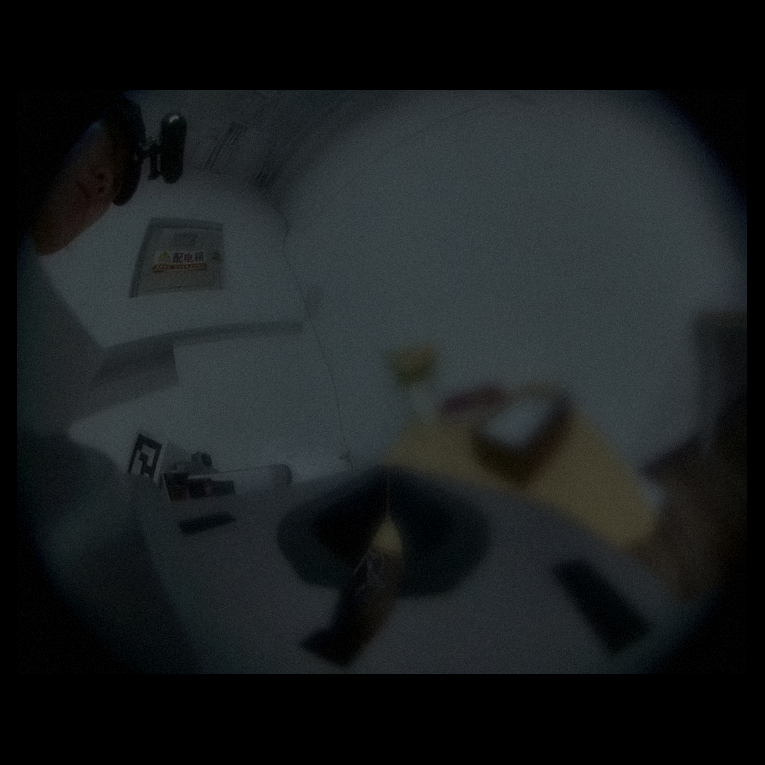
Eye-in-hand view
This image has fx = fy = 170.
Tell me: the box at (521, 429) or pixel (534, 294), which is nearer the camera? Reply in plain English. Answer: The box at (521, 429) is closer.
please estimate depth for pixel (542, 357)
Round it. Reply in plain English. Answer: It's 49 cm away.
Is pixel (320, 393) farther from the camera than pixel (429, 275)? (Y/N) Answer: Y.
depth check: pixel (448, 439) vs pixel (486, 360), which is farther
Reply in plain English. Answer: I'd go with pixel (486, 360).
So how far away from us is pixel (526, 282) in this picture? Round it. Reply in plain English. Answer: 46 cm from the camera.
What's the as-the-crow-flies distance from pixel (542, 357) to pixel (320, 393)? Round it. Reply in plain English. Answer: Looks like 107 cm.
